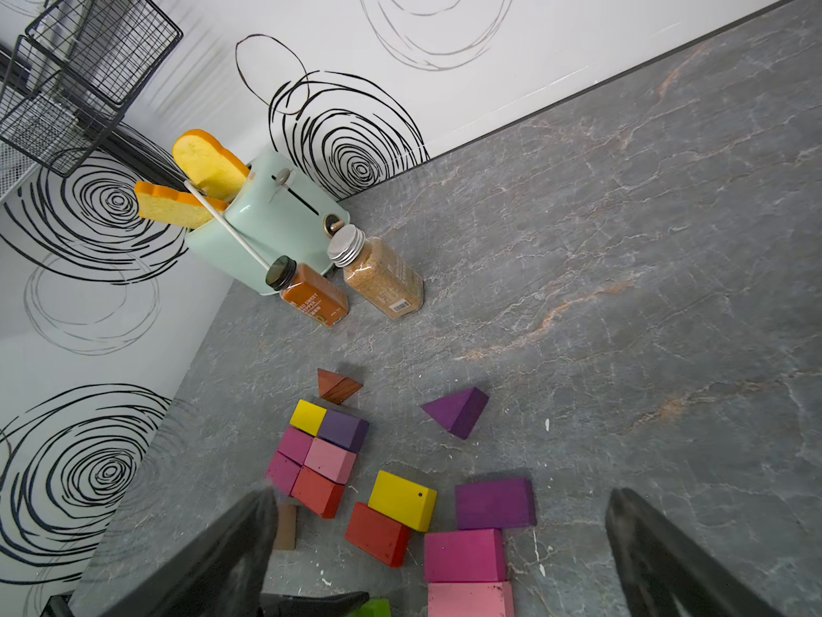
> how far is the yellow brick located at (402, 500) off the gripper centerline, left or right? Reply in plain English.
Maybe 3.6cm left.
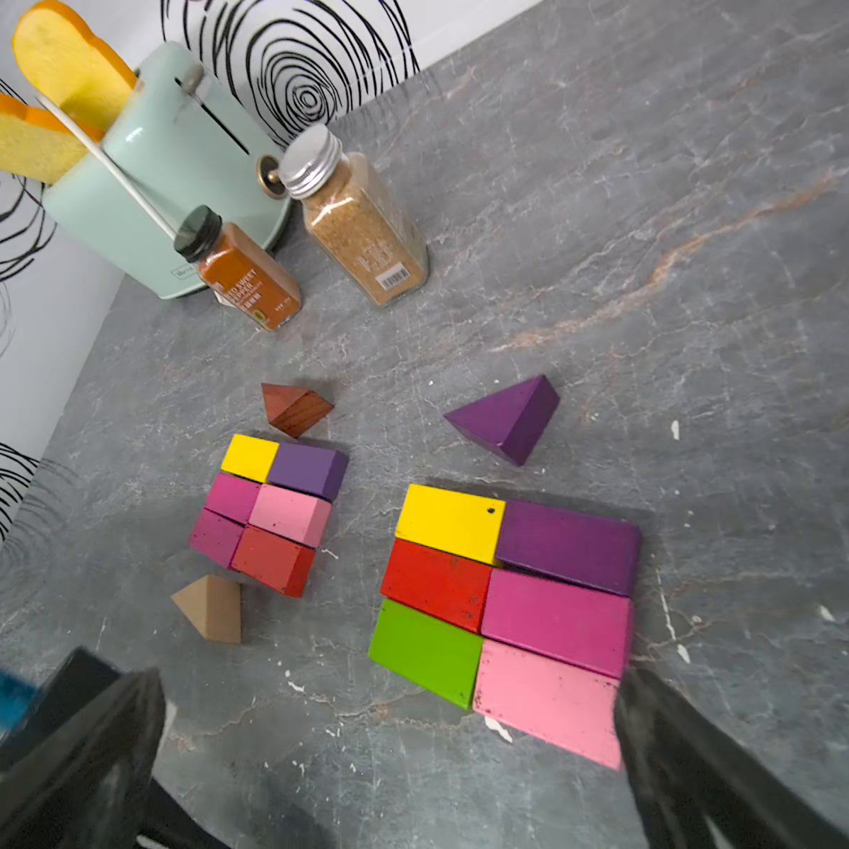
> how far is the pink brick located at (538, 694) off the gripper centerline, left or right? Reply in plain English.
Maybe 6.1cm right.
